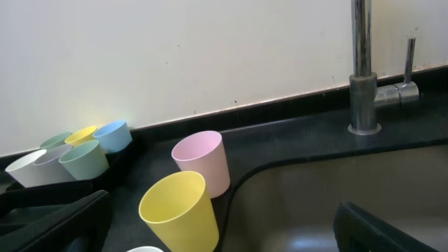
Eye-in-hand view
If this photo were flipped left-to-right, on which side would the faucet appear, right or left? Left.
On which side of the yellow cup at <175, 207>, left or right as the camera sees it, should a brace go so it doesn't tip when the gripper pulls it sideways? Right.
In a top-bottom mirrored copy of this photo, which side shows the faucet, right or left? Right.
